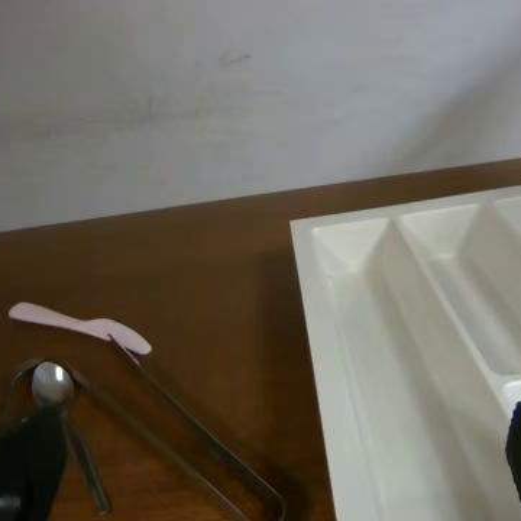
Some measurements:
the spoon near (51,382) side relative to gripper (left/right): Left.
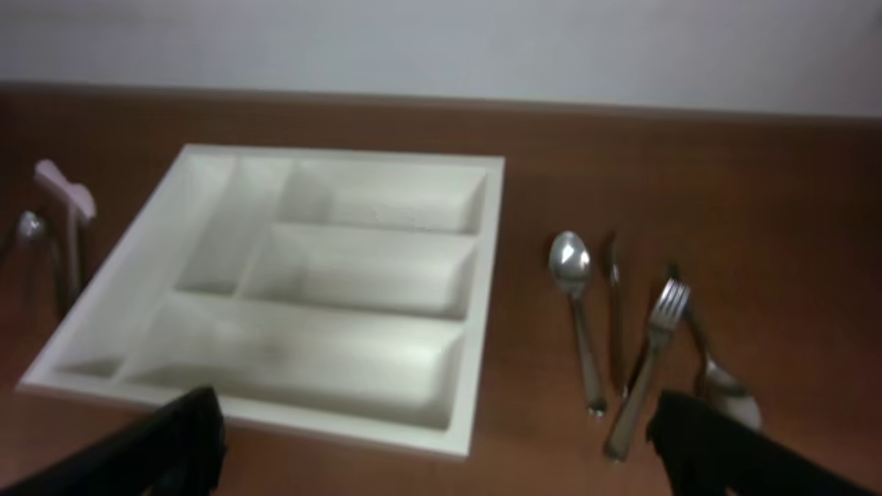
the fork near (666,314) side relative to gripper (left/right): Right.
